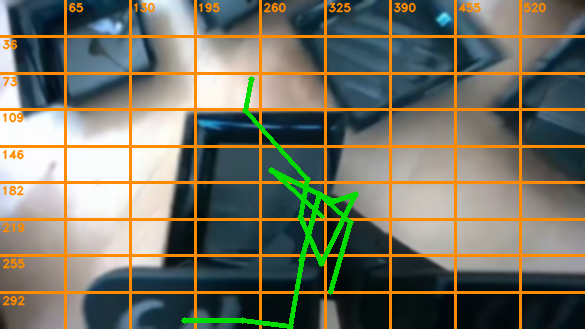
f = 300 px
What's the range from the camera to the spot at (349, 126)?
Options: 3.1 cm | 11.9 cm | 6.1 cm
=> 11.9 cm
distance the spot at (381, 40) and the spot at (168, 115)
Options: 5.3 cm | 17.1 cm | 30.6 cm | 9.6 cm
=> 9.6 cm
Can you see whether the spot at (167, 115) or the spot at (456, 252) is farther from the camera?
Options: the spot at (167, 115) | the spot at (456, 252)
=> the spot at (167, 115)
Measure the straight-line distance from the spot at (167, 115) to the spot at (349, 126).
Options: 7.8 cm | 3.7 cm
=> 7.8 cm
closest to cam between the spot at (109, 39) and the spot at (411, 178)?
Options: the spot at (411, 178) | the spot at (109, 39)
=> the spot at (411, 178)
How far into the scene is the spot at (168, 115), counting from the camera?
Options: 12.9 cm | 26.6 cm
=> 12.9 cm
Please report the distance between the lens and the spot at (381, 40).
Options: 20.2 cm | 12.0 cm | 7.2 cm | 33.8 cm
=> 12.0 cm
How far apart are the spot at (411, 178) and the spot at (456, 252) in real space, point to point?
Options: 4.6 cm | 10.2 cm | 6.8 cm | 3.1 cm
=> 3.1 cm
